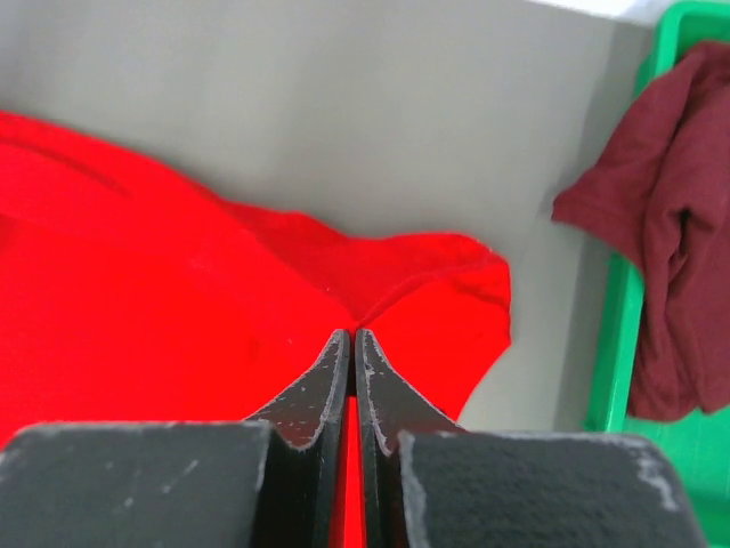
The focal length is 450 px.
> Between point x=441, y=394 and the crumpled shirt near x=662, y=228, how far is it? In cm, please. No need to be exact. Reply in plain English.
Looks like 19 cm.
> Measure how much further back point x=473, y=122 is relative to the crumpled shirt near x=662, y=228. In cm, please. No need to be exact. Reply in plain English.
About 11 cm further away.
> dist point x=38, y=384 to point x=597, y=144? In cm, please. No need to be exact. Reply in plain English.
They're about 50 cm apart.
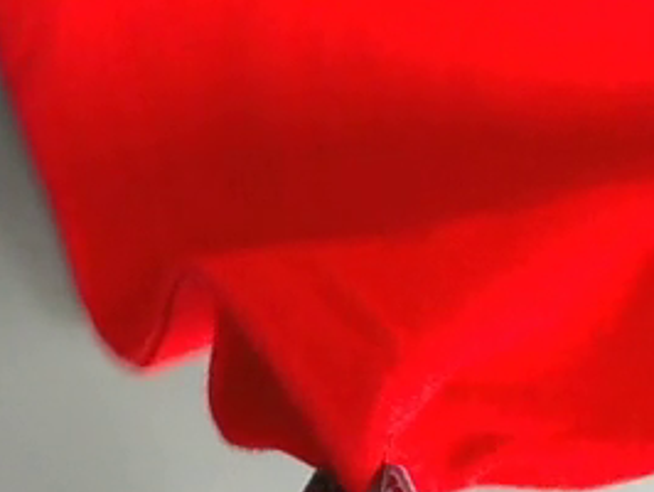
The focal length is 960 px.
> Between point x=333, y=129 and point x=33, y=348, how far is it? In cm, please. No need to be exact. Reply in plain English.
Looks like 7 cm.
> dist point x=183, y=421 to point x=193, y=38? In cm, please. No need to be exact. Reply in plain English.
They're about 9 cm apart.
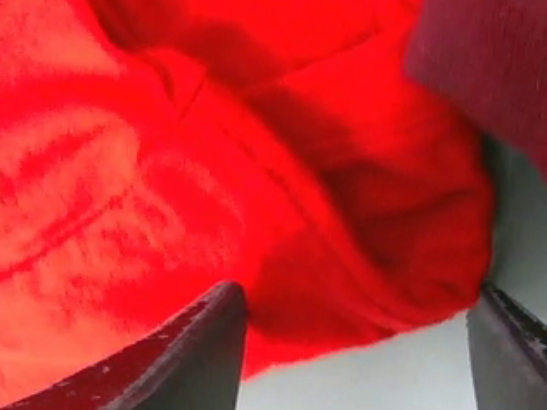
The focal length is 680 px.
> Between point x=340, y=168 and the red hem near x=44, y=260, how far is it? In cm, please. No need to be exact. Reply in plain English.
Looks like 8 cm.
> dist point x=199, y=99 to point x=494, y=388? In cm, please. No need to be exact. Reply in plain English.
They're about 8 cm apart.
